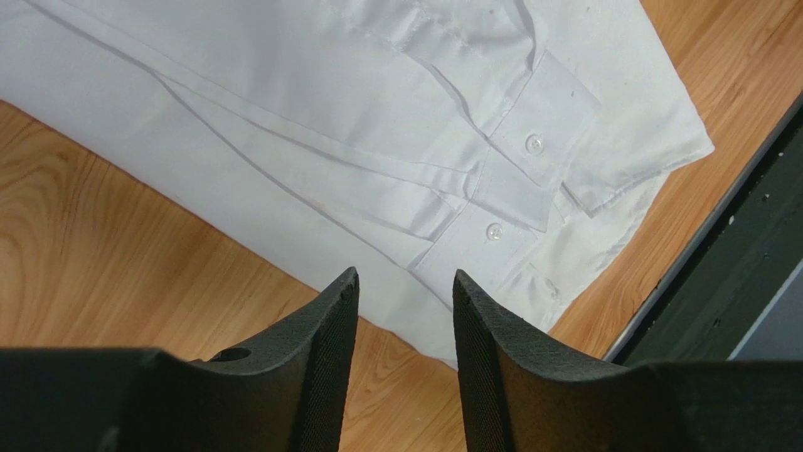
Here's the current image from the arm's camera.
remaining stroke from the jaw tips to the white cloth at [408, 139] = 0.111 m
